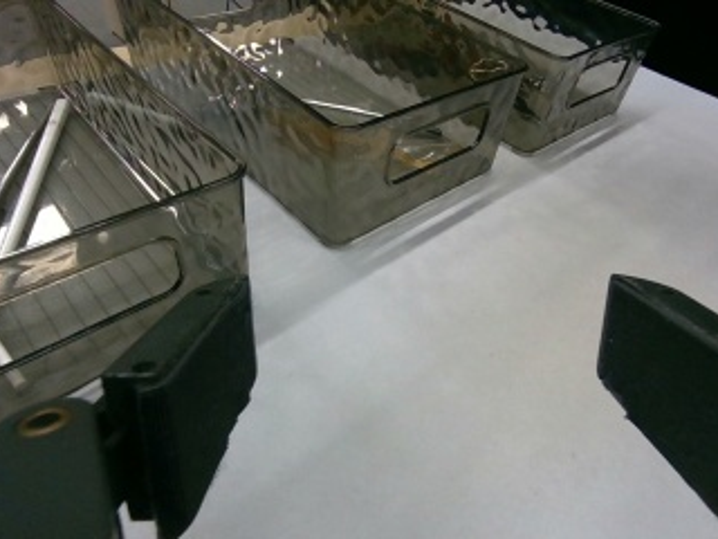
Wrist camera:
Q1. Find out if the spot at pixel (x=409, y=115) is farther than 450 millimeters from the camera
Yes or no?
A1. No

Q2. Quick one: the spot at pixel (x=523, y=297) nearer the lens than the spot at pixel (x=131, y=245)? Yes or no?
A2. No

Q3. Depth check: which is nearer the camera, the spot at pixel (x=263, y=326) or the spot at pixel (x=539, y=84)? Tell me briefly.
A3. the spot at pixel (x=263, y=326)

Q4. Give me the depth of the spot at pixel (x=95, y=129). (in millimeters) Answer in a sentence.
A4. The depth is 332 millimeters.

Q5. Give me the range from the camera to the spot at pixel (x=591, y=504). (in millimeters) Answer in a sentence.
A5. The depth is 187 millimeters.

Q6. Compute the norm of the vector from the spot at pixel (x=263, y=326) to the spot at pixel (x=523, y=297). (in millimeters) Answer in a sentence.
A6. I get 139 millimeters.

